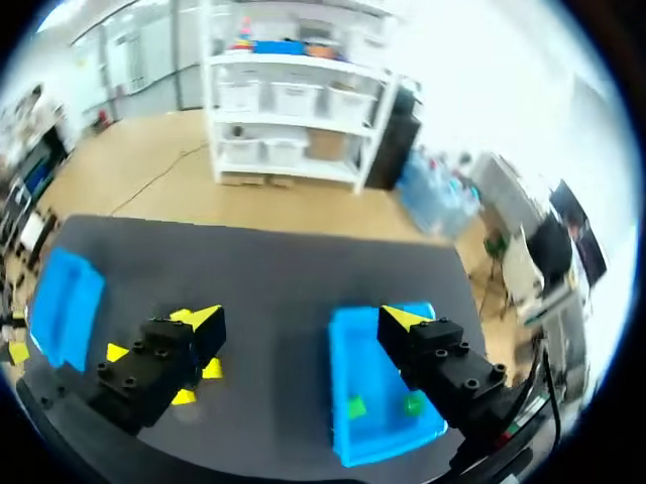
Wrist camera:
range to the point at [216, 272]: 0.35 m
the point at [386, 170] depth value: 1.54 m
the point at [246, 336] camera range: 0.29 m
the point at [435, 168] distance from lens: 1.36 m
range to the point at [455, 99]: 1.39 m
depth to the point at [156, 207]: 1.30 m
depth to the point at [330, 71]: 1.24 m
